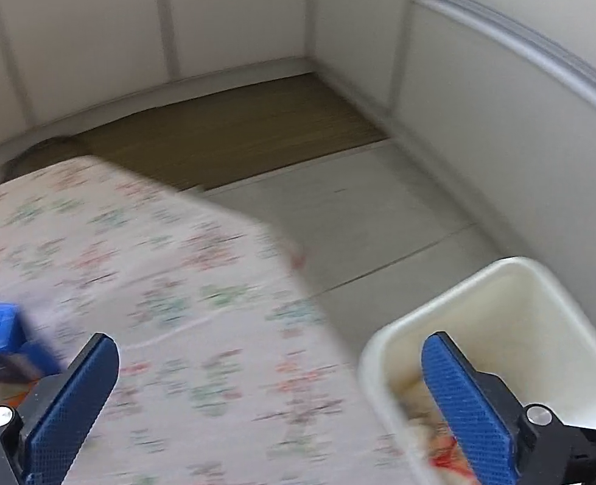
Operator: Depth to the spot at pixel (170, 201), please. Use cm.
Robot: 36.1
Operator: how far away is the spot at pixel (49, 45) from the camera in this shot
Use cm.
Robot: 63.6
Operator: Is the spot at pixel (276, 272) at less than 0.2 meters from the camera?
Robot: No
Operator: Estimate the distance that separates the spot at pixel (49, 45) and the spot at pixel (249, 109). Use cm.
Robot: 55.1
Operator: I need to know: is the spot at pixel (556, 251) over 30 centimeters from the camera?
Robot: Yes
